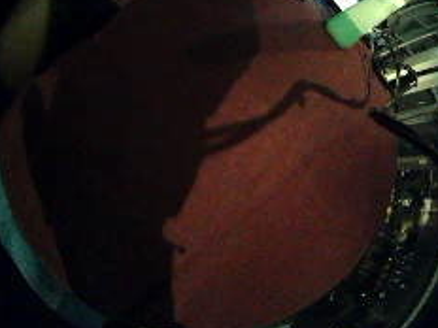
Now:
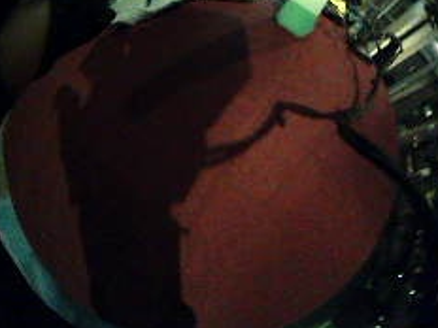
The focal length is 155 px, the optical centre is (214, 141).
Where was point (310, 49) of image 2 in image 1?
[345, 60]
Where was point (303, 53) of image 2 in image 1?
[339, 61]
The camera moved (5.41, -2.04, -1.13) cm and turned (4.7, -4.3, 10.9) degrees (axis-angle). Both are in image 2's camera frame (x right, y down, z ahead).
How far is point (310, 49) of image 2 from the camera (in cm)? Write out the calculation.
Match in image 1: (345, 60)
Lens distortion: too large to triangulate
Depth by eye ≈ 17.6 cm
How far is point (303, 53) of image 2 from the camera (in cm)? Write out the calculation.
Match in image 1: (339, 61)
Lens distortion: too large to triangulate
Depth by eye ≈ 17.4 cm
